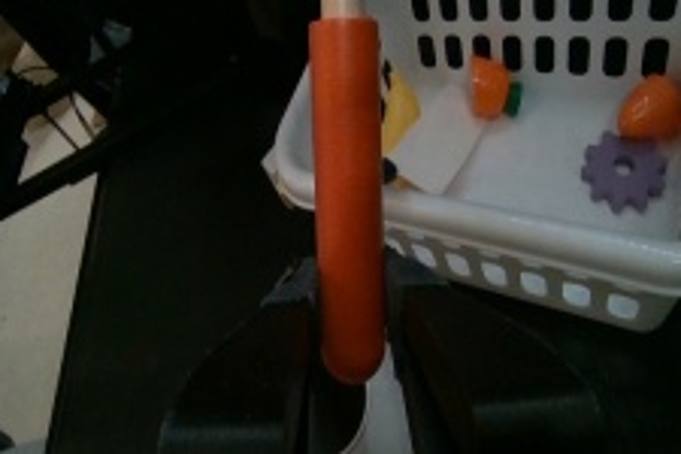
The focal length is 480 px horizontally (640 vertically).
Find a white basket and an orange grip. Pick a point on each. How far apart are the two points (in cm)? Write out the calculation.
White basket: at (579, 10), depth ~ 35.9 cm
Orange grip: at (343, 52), depth ~ 11.9 cm
Offset in the image plane ~ 20.6 cm
Depth offset = 35.9 - 11.9 = 24.0 cm
Distance = sqrt(offset in the image plane**2 + depth offset**2) = sqrt(20.6**2 + 24.0**2) = 31.6 cm
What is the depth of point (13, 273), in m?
1.80
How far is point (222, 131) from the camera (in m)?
0.57
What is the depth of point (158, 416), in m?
0.41
